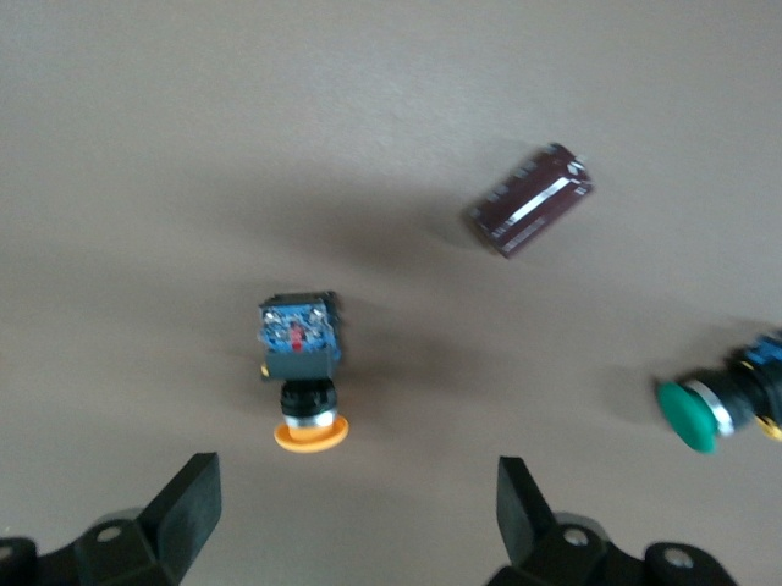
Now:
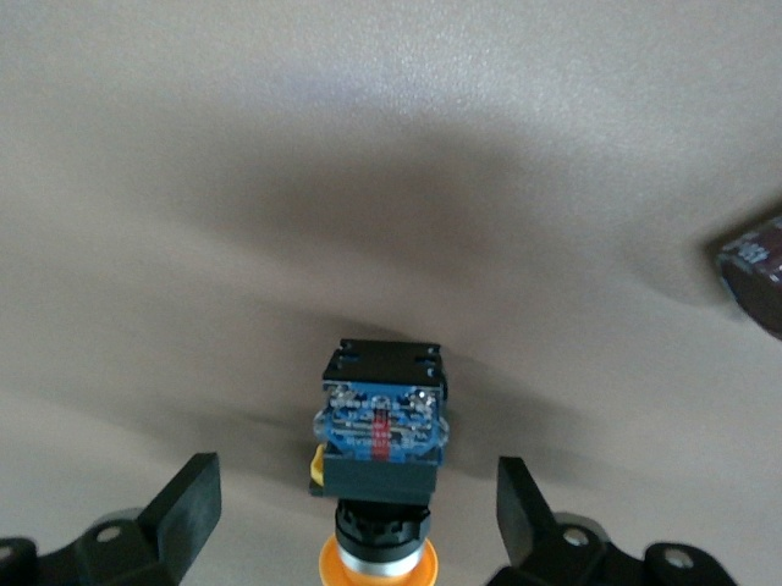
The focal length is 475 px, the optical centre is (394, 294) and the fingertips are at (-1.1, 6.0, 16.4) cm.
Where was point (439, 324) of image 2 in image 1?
[332, 278]
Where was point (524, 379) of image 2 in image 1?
[389, 307]
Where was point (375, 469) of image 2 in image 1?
[296, 359]
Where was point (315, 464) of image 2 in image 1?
[262, 364]
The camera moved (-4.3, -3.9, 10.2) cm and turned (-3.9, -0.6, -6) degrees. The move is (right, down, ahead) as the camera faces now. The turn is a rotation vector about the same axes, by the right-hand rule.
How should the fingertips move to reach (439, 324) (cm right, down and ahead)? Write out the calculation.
In image 1: (332, 278)
Lens distortion: small
Corrected for the turn = (332, 278) rotated by (3.9, 0.6, 6) degrees = (340, 239)
Parallax in x = 340 - 439 = -99 px
Pixels from centre = 340 - 394 = -54 px
Depth = (focal length × move right - pixels from centre × move ahead) / parallax = (475 × (-4.3) - (-54) × 10.2) / (-99) = (-2042.5 - (-550.8)) / (-99) = -1491.7 / (-99) = 15.1 cm
Right of the camera = (x - centre x) × depth / focal length = (439 - 394) × 15.1 / 475 = 1.4 cm
Down from the camera = (y - centre y) × depth / focal length = (324 - 294) × 15.1 / 475 = 1.0 cm
From the fingertips = (right, down, depth) - fingertips = (1.4, 1.0, 15.1) - (-1.1, 6.0, 16.4) = (2.5, -5.0, -1.3) cm
Between the fingers? no
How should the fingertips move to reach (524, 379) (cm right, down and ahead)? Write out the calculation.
In image 1: (389, 307)
Lens distortion: small
Corrected for the turn = (389, 307) rotated by (3.9, 0.6, 6) degrees = (394, 274)
Parallax in x = 394 - 524 = -130 px
Pixels from centre = 394 - 394 = 0 px
Depth = (focal length × move right - pixels from centre × move ahead) / parallax = (475 × (-4.3) - 0 × 10.2) / (-130) = (-2042.5 - 0) / (-130) = -2042.5 / (-130) = 15.7 cm
Right of the camera = (x - centre x) × depth / focal length = (524 - 394) × 15.7 / 475 = 4.3 cm
Down from the camera = (y - centre y) × depth / focal length = (379 - 294) × 15.7 / 475 = 2.8 cm
From the fingertips = (right, down, depth) - fingertips = (4.3, 2.8, 15.7) - (-1.1, 6.0, 16.4) = (5.4, -3.2, -0.7) cm
Between the fingers? no
